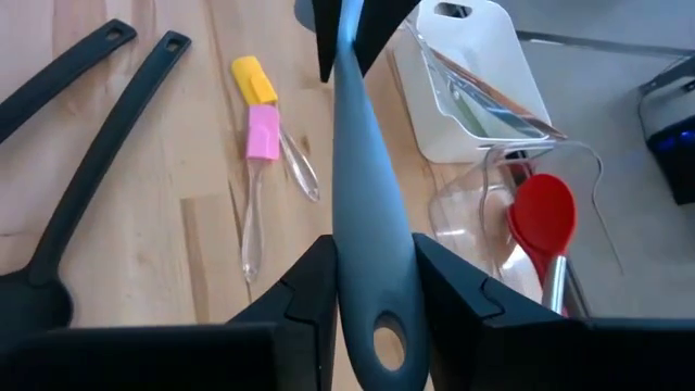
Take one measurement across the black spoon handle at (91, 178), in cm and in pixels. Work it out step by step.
True size: about 25.2 cm
Opposite edges: (32, 283), (175, 32)
Size in the image = sqrt((175 - 32)^2 + (283 - 32)^2) = 289 px
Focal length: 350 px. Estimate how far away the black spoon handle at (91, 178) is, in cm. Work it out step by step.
Depth = focal length * true size / size in the image = 350 * 25.2 / 289 = 30.5 cm
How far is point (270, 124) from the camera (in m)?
0.359
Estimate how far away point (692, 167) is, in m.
2.091
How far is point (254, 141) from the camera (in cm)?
34.6
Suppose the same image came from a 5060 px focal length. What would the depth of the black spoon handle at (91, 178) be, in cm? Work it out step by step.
Depth = focal length * true size / size in the image = 5060 * 25.2 / 289 = 441.2 cm
